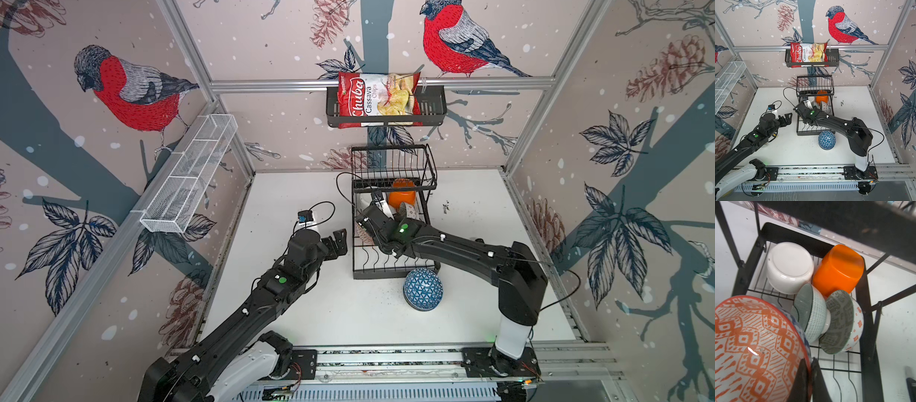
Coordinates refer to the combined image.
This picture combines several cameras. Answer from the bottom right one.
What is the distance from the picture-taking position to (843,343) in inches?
7.23

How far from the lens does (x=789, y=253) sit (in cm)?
24.1

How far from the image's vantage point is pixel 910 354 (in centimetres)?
35.0

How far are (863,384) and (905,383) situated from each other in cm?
15.2

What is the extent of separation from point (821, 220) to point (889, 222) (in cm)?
3.0

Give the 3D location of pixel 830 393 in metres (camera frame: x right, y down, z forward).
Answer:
(0.030, 0.177, 0.238)

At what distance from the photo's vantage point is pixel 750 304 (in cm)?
11.1

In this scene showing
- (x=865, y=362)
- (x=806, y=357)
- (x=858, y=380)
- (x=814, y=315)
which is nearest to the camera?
(x=806, y=357)

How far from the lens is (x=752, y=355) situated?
5.40 inches

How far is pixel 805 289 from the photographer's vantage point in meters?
0.221

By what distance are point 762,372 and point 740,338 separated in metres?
0.047

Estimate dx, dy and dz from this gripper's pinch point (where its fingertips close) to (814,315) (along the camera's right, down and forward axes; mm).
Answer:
(5, -30, 71)

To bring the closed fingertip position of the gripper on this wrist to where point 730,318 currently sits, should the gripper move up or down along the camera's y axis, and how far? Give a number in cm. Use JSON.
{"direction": "up", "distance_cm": 3.3}

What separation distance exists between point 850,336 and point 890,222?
0.489ft

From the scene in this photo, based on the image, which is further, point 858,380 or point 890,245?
point 858,380

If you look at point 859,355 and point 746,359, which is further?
point 859,355

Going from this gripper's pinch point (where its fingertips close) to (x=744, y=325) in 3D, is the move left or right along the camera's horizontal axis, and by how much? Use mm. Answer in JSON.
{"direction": "left", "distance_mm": 78}

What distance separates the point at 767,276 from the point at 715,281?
127 millimetres

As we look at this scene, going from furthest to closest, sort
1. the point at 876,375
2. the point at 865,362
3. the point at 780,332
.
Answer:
1. the point at 865,362
2. the point at 876,375
3. the point at 780,332

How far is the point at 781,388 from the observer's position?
12.2 cm

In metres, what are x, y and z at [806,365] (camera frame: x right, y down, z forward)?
(-0.007, 0.044, 0.083)

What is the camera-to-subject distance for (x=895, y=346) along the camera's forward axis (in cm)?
34.1

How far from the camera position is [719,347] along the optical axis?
119 millimetres

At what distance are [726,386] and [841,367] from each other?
220mm

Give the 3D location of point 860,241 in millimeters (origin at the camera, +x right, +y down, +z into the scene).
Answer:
(23, -29, 59)

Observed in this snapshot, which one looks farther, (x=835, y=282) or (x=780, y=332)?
(x=835, y=282)

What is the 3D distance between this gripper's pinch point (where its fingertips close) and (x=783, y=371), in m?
0.053
